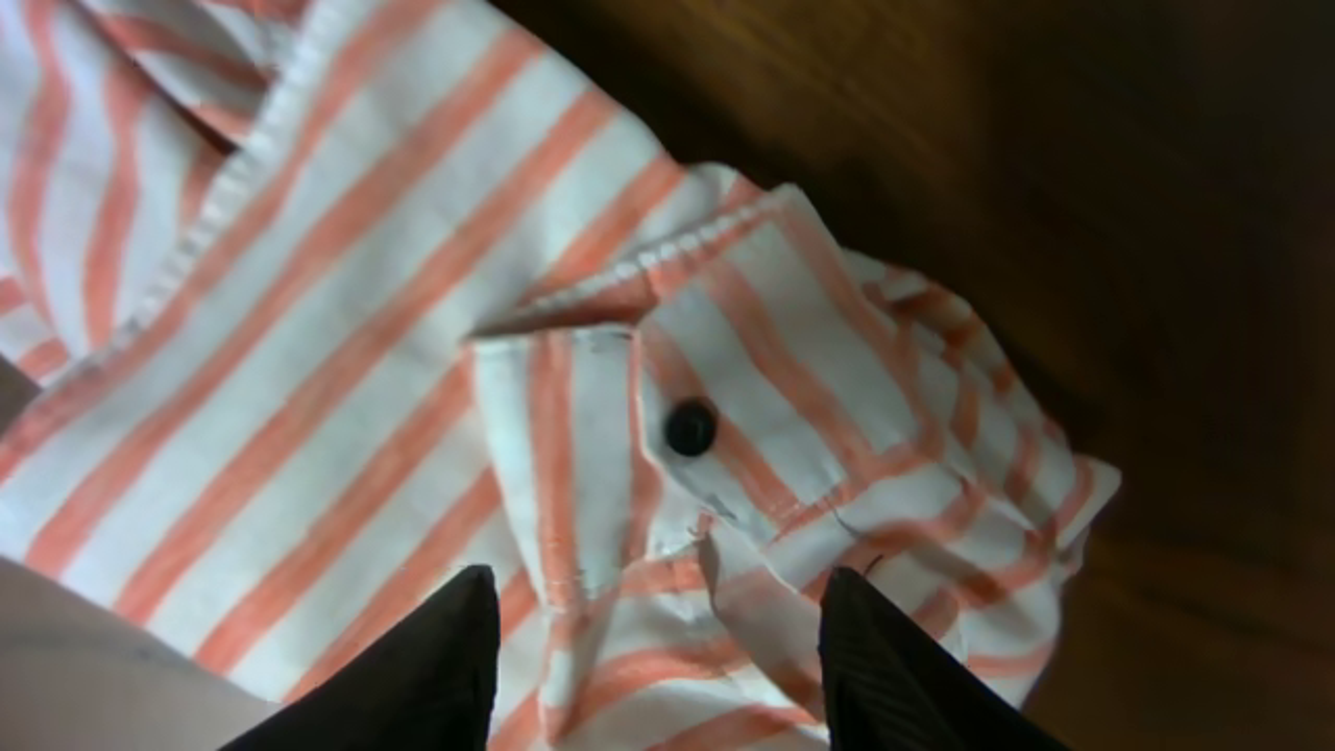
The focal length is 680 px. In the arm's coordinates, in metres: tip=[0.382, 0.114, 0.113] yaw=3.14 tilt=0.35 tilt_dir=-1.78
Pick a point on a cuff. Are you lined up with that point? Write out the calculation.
Cuff: at (783, 313)
Spot straight below the gripper: (641, 493)
Gap right in the picture ≈ 0.034 m
Gap up in the picture ≈ 0.043 m
Picture right, in the arm's axes = (cos(yaw), sin(yaw)) = (cos(3.14), sin(3.14)) = (-1.000, 0.002)
Picture up, in the arm's axes = (-sin(yaw), cos(yaw)) = (-0.002, -1.000)
Move = gap right × picture right + gap up × picture up = 0.034 × (-1.000, 0.002) + 0.043 × (-0.002, -1.000) = (-0.034, -0.043) m
Goal = tip + move = (0.382, 0.114) + (-0.034, -0.043) = (0.348, 0.071) m
Length of the move = √((-0.034)² + (-0.043)²) = 0.055 m
Lined up (within 0.02 m)? 0.055 ≥ 0.02, so no
